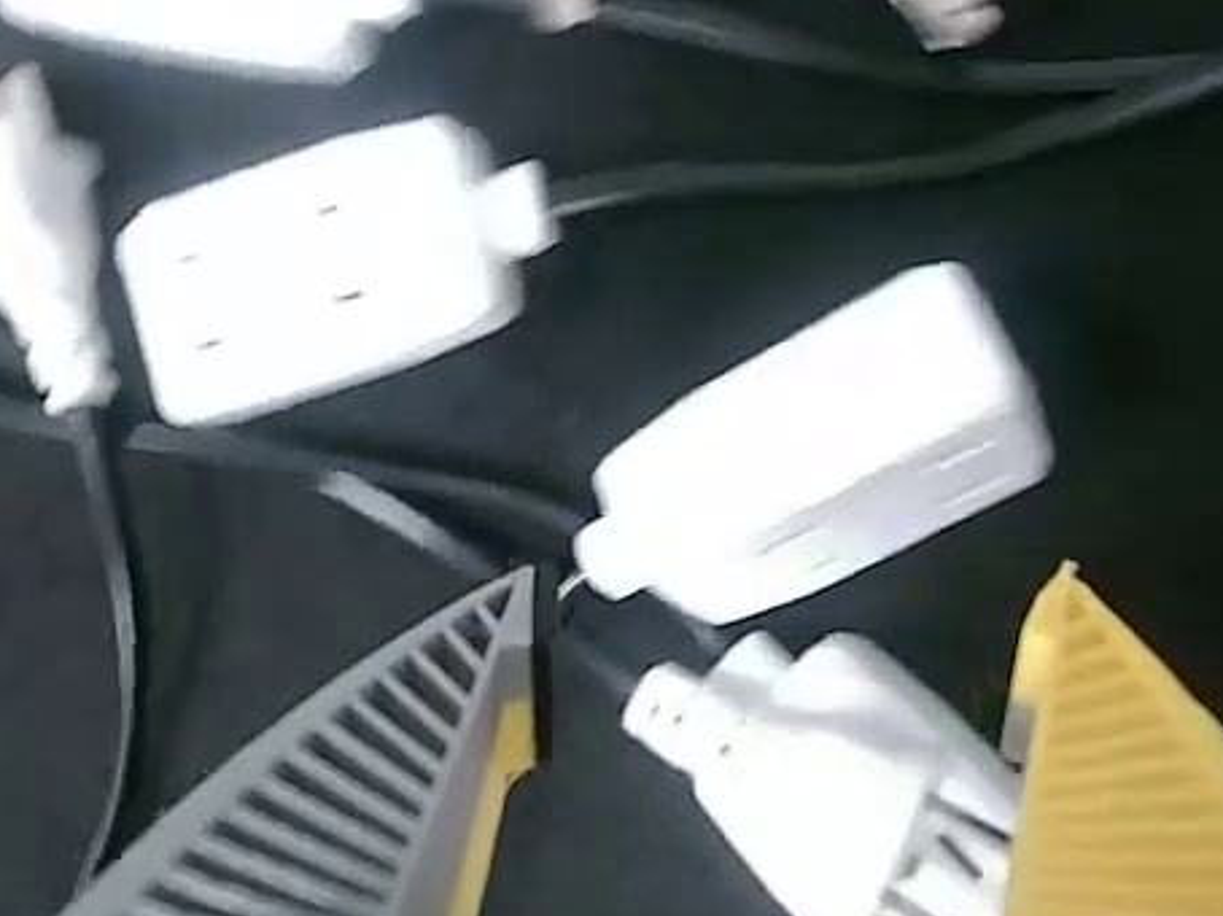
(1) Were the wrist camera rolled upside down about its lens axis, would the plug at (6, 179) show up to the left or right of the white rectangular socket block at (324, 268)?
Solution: right
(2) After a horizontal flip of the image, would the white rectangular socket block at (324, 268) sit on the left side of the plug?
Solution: yes
